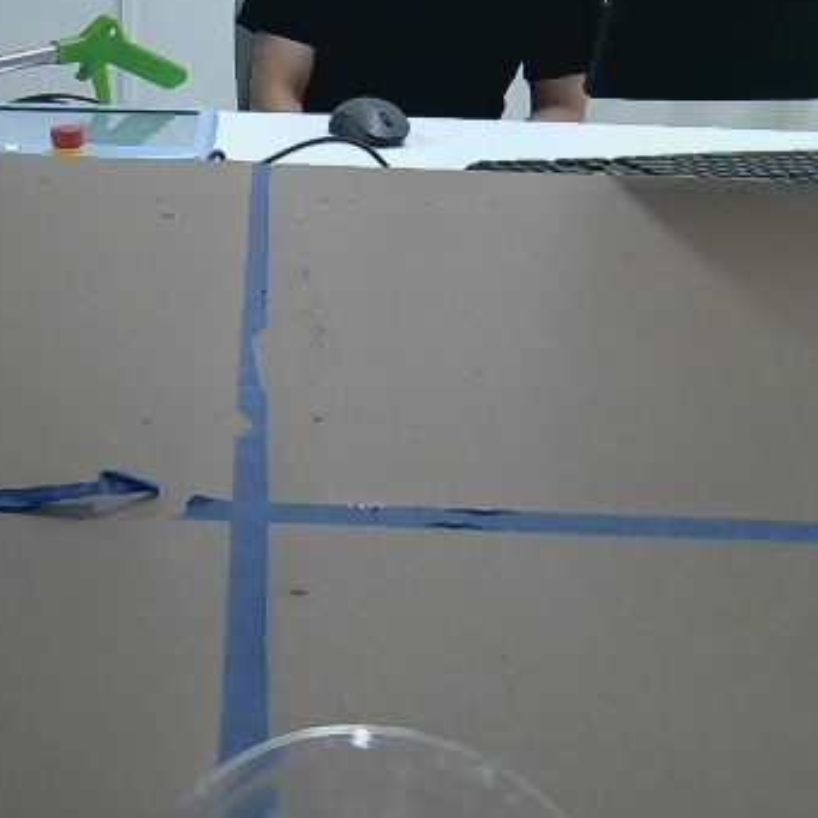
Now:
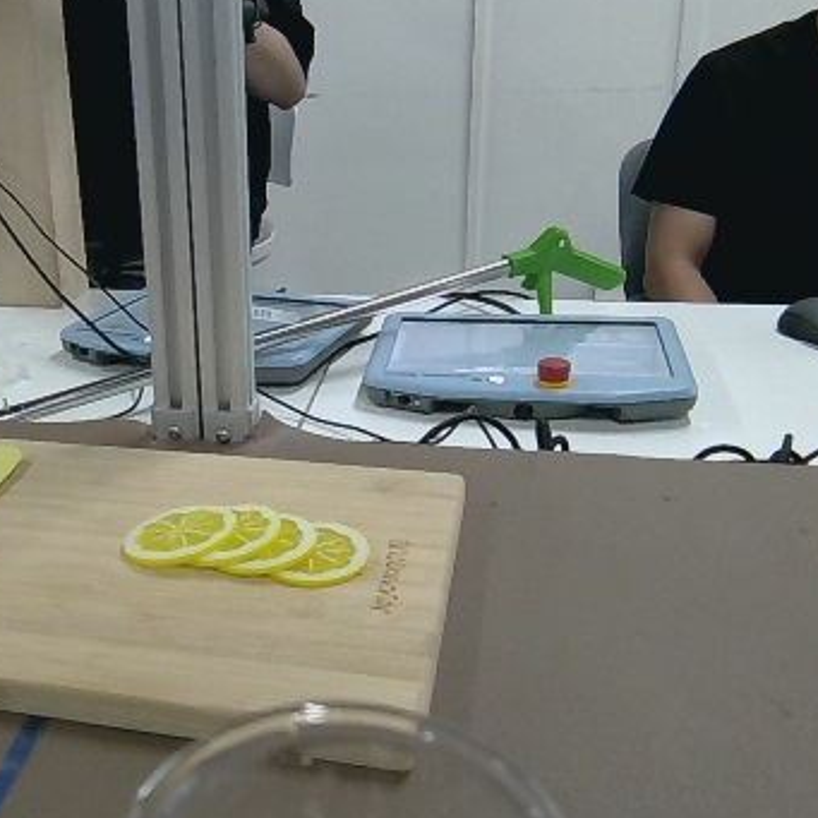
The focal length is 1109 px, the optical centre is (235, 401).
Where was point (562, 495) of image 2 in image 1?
out of view
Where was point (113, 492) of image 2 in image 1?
out of view
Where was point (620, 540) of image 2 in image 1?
out of view
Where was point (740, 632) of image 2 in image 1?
[28, 258]
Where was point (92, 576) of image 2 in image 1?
out of view
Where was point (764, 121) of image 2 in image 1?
out of view
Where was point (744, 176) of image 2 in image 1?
[338, 6]
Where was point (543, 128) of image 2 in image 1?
out of view
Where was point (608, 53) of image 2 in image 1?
out of view
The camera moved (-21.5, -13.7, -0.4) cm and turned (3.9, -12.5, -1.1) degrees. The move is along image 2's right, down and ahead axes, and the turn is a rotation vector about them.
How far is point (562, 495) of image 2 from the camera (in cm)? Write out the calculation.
Same point in image 1: out of view, so can't triangulate
Estimated depth ≈ 64.4 cm
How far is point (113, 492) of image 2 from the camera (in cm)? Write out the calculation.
Same point in image 1: out of view, so can't triangulate
Estimated depth ≈ 62.8 cm
